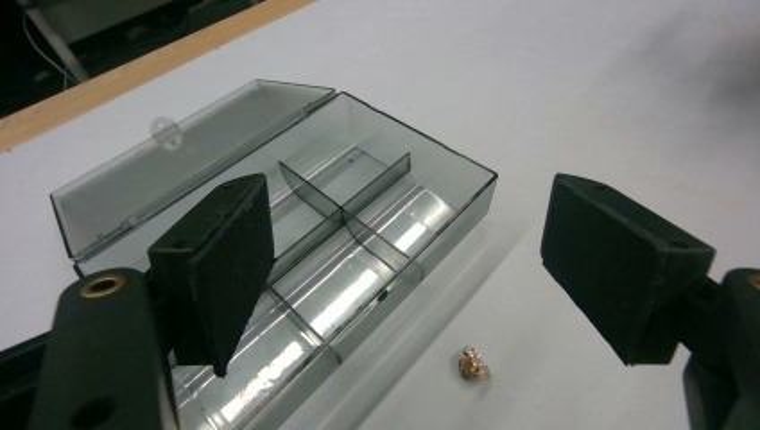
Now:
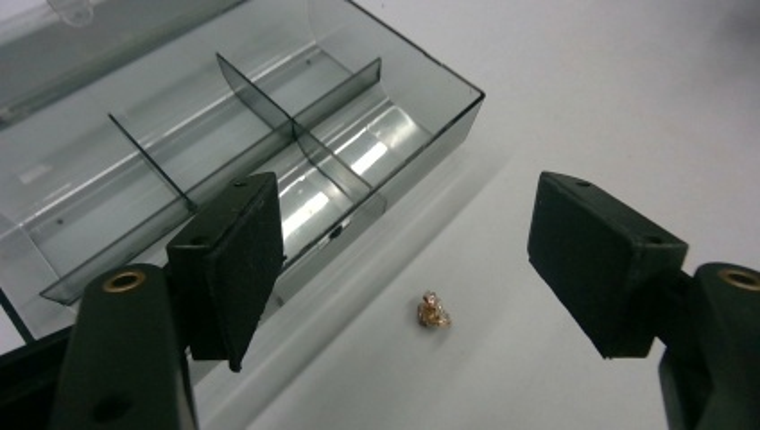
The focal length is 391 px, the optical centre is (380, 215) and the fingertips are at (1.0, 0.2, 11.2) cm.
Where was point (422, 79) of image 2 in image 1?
[444, 167]
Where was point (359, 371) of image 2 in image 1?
[411, 423]
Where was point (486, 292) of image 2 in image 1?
[521, 345]
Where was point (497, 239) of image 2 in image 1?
[526, 296]
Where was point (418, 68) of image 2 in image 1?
[440, 158]
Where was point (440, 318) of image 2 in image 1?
[480, 370]
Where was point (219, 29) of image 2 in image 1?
[281, 143]
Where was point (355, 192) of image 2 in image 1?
[397, 264]
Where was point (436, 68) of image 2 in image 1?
[455, 157]
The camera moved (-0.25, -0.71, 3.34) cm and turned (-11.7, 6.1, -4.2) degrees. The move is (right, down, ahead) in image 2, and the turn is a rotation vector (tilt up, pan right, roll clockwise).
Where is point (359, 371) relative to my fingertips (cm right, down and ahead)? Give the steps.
Same point in image 1: (411, 423)
Lens distortion: small
Corrected for the turn = (411, 423) rotated by (11.7, -6.1, 4.2) degrees = (357, 329)
Shift in y = 329 - 371 = -42 px
Pixels from centre = 329 - 215 = 114 px
Depth = (focal length * move down - pixels from centre * move ahead) / shift = (391 * (-0.71) - 114 * 3.34) / (-42) = (-277.61 - 380.76) / (-42) = -658.37 / (-42) = 15.7 cm
Right of the camera = (x - centre x) * depth / focal length = (359 - 380) * 15.7 / 391 = -0.8 cm
Down from the camera = (y - centre y) * depth / focal length = (371 - 215) * 15.7 / 391 = 6.3 cm
Offset = (right, down, depth) - fingertips = (-0.8, 6.3, 15.7) - (1.0, 0.2, 11.2) = (-1.8, 6.1, 4.5) cm
Between the fingers? no
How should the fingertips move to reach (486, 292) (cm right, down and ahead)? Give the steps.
Same point in image 1: (521, 345)
Lens distortion: small
Corrected for the turn = (521, 345) rotated by (11.7, -6.1, 4.2) degrees = (464, 266)
Shift in y = 266 - 292 = -26 px
Pixels from centre = 266 - 215 = 51 px
Depth = (focal length * move down - pixels from centre * move ahead) / shift = (391 * (-0.71) - 51 * 3.34) / (-26) = (-277.61 - 170.34) / (-26) = -447.95 / (-26) = 17.2 cm
Right of the camera = (x - centre x) * depth / focal length = (486 - 380) * 17.2 / 391 = 4.7 cm
Down from the camera = (y - centre y) * depth / focal length = (292 - 215) * 17.2 / 391 = 3.4 cm
Offset = (right, down, depth) - fingertips = (4.7, 3.4, 17.2) - (1.0, 0.2, 11.2) = (3.7, 3.2, 6.0) cm
Between the fingers? no
